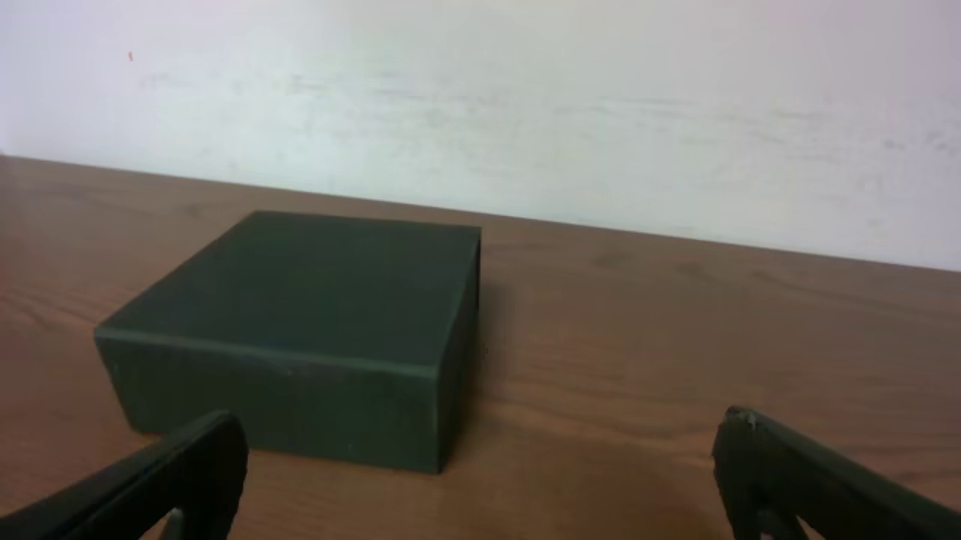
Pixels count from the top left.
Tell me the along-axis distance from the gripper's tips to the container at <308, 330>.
About 16.6 cm, forward only.
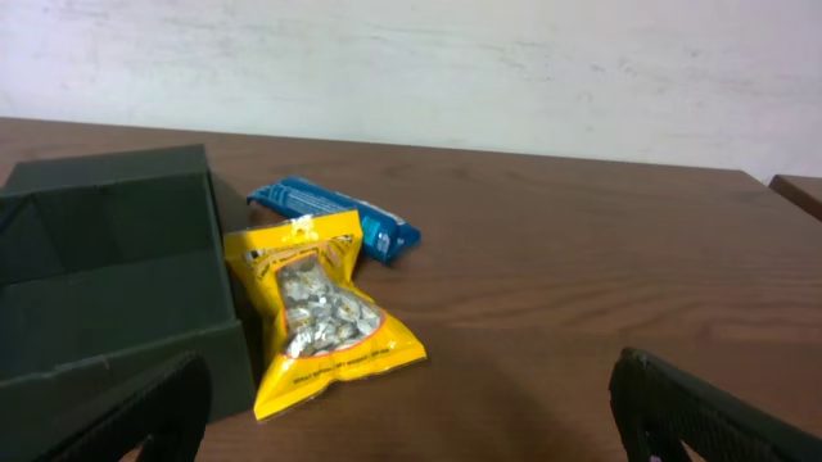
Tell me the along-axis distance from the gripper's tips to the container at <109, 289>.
About 20.6 cm, forward only.
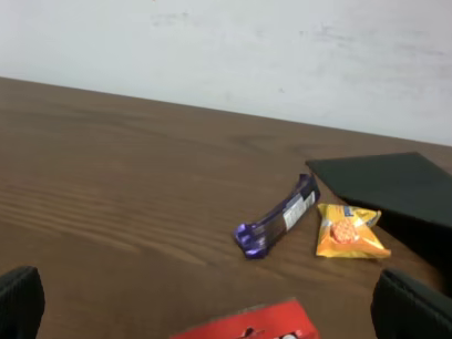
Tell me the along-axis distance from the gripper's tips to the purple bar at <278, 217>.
About 21.4 cm, forward only.
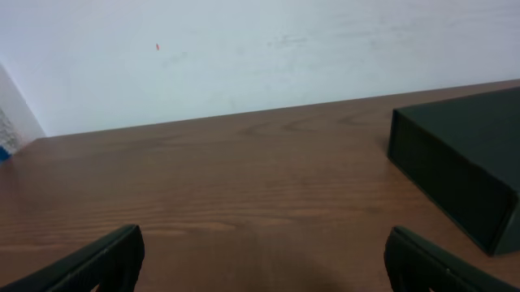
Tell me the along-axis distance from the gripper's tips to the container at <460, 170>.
About 16.1 cm, forward only.
